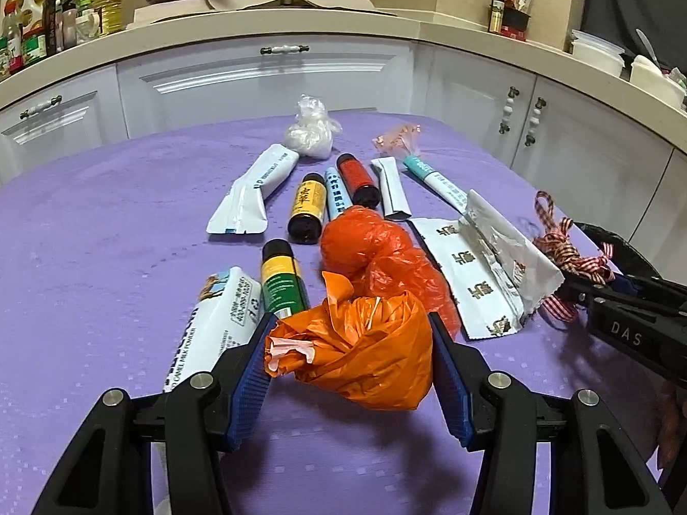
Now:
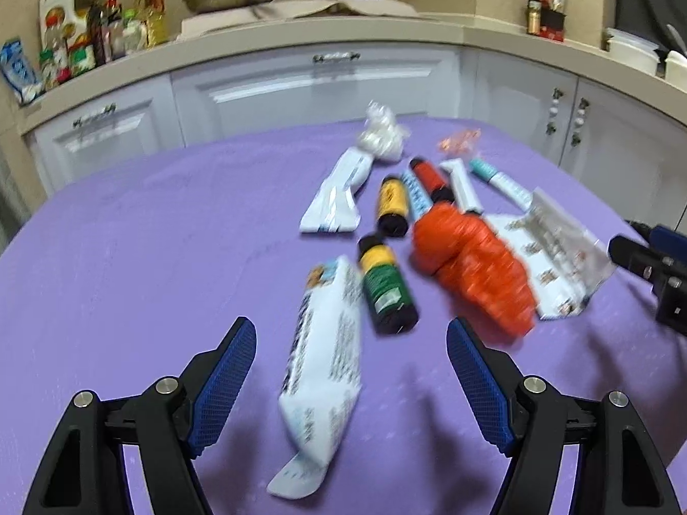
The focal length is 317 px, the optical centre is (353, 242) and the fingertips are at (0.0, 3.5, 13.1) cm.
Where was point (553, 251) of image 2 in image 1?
[489, 261]
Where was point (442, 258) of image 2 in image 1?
[351, 268]
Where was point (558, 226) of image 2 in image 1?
[494, 233]
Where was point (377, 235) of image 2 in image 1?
[286, 239]
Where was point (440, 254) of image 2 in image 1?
[349, 264]
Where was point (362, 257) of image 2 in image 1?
[264, 265]
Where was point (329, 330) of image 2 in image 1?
[210, 352]
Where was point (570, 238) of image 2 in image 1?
[508, 247]
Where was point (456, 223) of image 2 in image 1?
[366, 230]
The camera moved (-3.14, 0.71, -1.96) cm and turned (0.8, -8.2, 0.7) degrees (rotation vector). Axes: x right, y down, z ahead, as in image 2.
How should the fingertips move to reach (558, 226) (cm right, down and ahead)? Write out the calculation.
Match in image 1: (494, 233)
Lens distortion: too large to triangulate
Depth ~ 19.9 cm
Right of the camera ~ 15.1 cm
Down from the camera ~ -1.2 cm
Offset = (right, down, depth) - fingertips = (15.1, -1.2, 19.9) - (0.0, 3.5, 13.1) = (15.1, -4.7, 6.8) cm
Would closing now pinch that exact spot? no
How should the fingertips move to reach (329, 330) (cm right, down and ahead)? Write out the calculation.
Match in image 1: (210, 352)
Lens distortion: too large to triangulate
Depth ~ 14.5 cm
Right of the camera ~ -1.1 cm
Down from the camera ~ 4.2 cm
Offset = (right, down, depth) - fingertips = (-1.1, 4.2, 14.5) - (0.0, 3.5, 13.1) = (-1.1, 0.7, 1.4) cm
Would closing now pinch that exact spot? maybe
